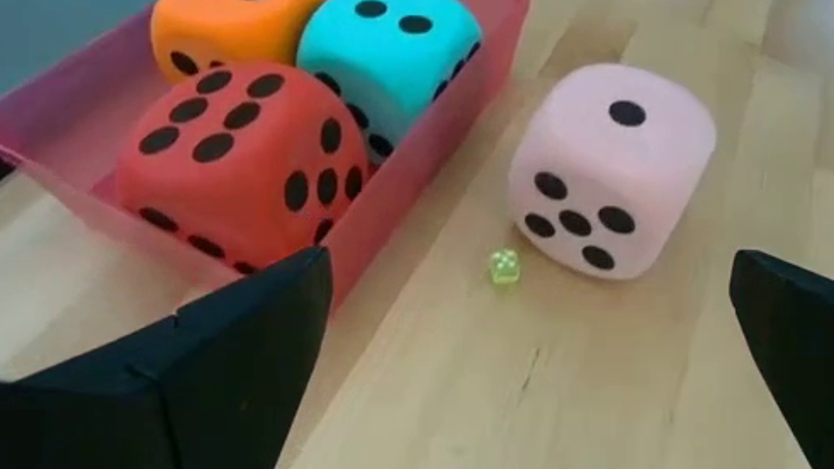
Which way should the camera pan to bring the red soft die at column 242, row 170 to the centre of the view, right or left?
[A] right [B] left
B
After rotating the image 180 degrees, is the light pink die at column 619, row 138 on the right or left of the red soft die at column 242, row 170?
[A] left [B] right
A
Suppose the orange soft die at column 235, row 9 and the light pink die at column 619, row 138 swapped spots. In the image, which side of the light pink die at column 619, row 138 would the orange soft die at column 235, row 9 then be on: right or left?
[A] left [B] right
B
